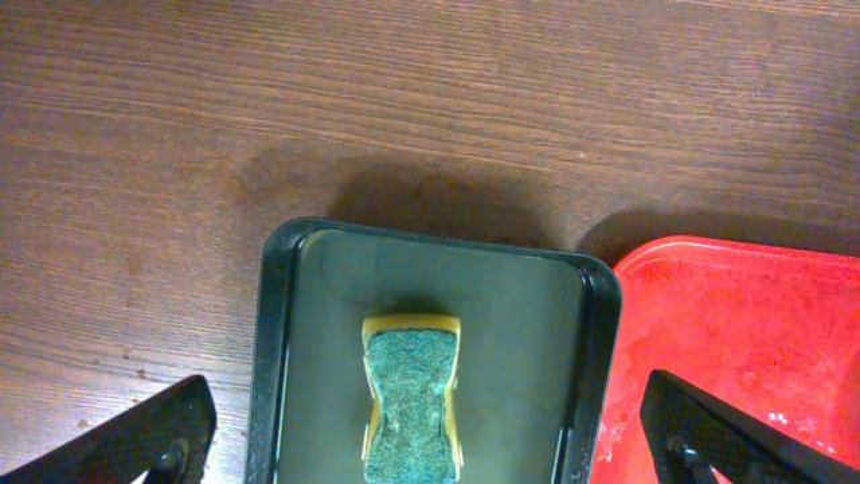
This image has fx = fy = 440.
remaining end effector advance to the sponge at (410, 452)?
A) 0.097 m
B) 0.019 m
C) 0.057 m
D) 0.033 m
A
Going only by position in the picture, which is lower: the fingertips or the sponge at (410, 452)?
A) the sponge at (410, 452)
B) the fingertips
A
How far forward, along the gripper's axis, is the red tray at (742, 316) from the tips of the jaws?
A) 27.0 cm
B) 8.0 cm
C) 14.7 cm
C
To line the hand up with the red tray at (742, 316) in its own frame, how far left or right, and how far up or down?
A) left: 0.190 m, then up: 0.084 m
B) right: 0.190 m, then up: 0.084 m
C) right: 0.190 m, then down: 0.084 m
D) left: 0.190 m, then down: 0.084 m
C
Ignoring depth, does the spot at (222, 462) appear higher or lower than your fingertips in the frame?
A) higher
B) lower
B
